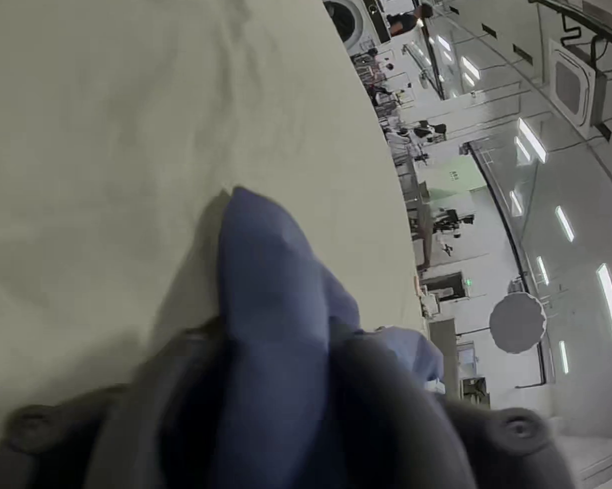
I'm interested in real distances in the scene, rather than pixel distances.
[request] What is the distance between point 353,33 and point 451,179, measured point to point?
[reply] The actual distance between point 353,33 and point 451,179 is close to 468 cm.
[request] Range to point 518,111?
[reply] The distance between the lens and point 518,111 is 587 cm.
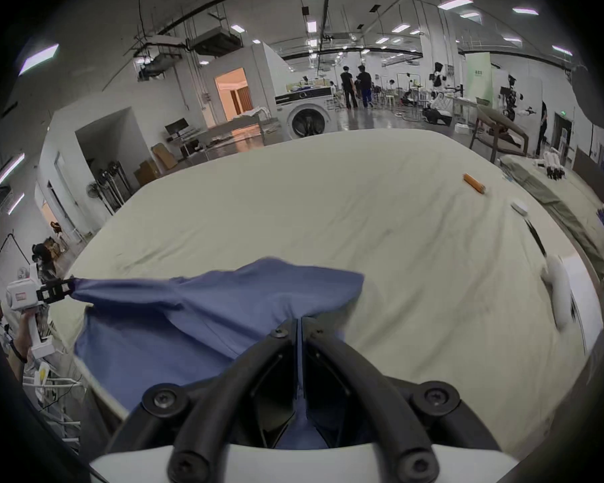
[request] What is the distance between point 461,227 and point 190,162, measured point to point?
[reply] The actual distance between point 461,227 and point 190,162 is close to 562 cm.
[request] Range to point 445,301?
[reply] The distance between the lens and point 445,301 is 19 cm.
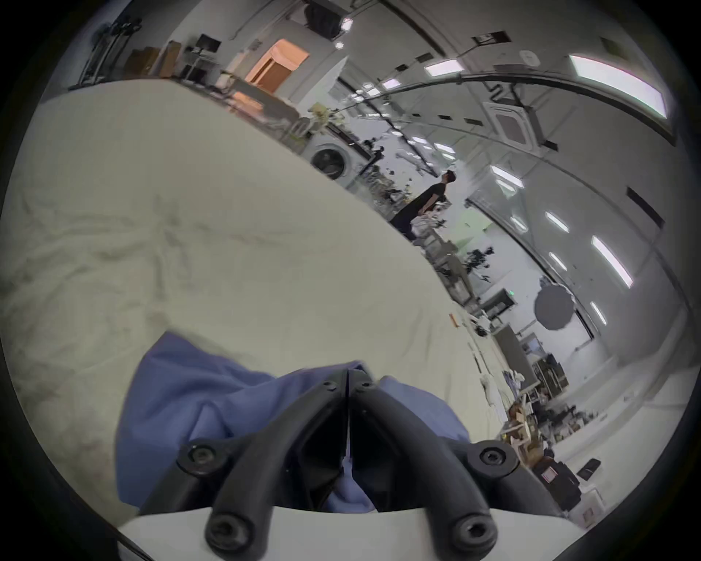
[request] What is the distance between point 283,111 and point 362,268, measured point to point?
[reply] The actual distance between point 283,111 and point 362,268 is close to 177 cm.
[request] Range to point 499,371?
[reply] The distance between the lens and point 499,371 is 174 cm.
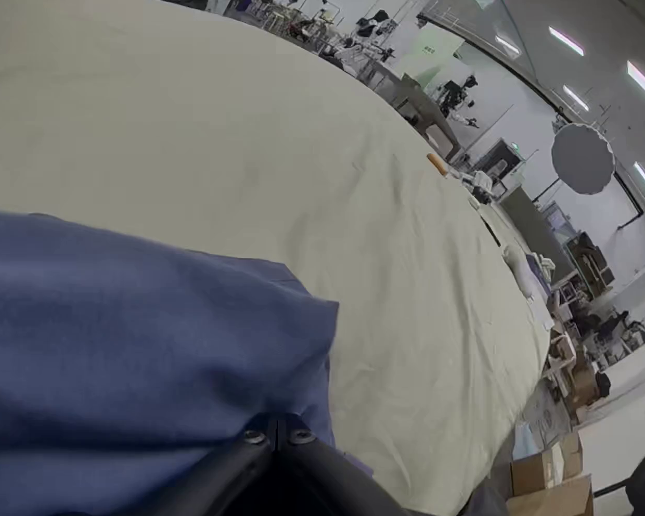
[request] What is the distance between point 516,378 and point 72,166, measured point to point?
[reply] The actual distance between point 516,378 and point 72,166 is close to 45 cm.
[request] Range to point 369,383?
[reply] The distance between the lens and point 369,383 is 16 cm.
